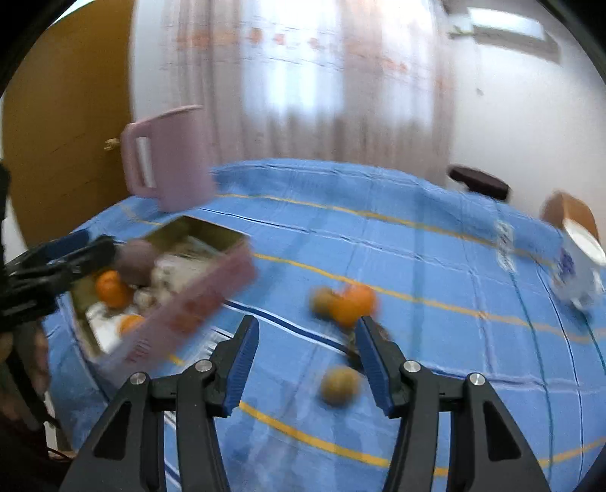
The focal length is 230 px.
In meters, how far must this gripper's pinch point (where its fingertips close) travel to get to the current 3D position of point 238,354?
0.053

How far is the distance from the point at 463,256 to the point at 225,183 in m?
0.496

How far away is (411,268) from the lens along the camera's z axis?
0.844 ft

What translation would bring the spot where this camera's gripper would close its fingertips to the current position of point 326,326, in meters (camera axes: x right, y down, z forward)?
(0.017, 0.021, 0.066)

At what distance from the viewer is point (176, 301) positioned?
165 mm

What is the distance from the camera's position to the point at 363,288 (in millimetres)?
194

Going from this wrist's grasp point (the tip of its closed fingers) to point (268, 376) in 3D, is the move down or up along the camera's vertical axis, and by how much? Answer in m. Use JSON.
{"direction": "down", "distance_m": 0.051}

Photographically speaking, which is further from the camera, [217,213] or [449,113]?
[449,113]

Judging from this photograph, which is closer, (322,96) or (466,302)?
(466,302)

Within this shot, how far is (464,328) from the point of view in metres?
0.179

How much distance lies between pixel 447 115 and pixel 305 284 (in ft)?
7.929

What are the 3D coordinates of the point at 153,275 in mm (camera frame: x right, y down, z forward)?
(-159, 16, 206)

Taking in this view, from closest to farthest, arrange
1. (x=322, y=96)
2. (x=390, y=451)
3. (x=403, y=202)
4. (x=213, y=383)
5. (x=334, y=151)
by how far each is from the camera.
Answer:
1. (x=213, y=383)
2. (x=390, y=451)
3. (x=403, y=202)
4. (x=322, y=96)
5. (x=334, y=151)

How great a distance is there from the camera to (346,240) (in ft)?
1.013

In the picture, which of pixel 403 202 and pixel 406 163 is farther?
pixel 406 163

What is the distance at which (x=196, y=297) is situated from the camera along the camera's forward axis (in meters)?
0.184

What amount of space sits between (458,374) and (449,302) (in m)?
0.086

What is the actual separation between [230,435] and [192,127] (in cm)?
47.8

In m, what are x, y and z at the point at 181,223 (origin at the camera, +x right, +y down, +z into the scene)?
(-0.177, -0.052, 0.297)

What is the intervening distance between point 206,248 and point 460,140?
2562 mm

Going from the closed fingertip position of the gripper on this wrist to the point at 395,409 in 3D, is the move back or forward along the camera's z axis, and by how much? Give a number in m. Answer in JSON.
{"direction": "back", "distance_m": 0.069}

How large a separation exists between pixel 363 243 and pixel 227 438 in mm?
268

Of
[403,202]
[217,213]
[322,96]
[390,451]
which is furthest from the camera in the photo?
[322,96]

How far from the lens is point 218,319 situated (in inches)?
7.99

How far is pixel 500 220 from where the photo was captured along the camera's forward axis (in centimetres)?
27.6

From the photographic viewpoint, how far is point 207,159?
429 millimetres

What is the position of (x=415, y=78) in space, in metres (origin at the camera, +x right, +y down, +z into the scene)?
(0.902, -1.491, 1.304)
